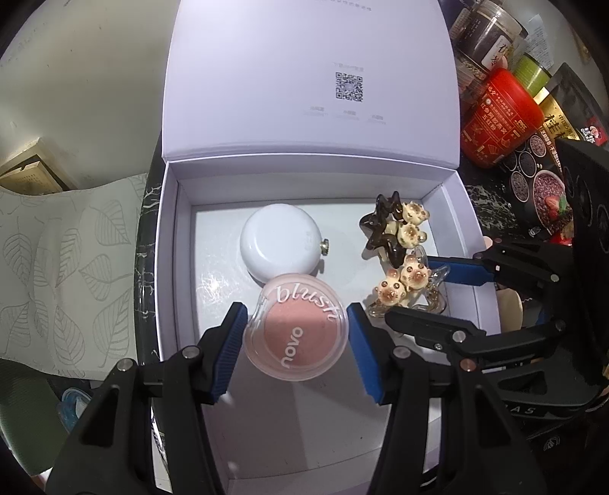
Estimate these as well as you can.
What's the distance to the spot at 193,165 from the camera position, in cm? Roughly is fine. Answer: 12
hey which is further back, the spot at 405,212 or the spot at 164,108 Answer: spot at 405,212
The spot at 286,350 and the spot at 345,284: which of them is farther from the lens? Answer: spot at 345,284
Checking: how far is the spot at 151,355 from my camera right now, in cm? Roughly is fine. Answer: 13
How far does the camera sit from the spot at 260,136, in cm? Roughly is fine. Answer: 12
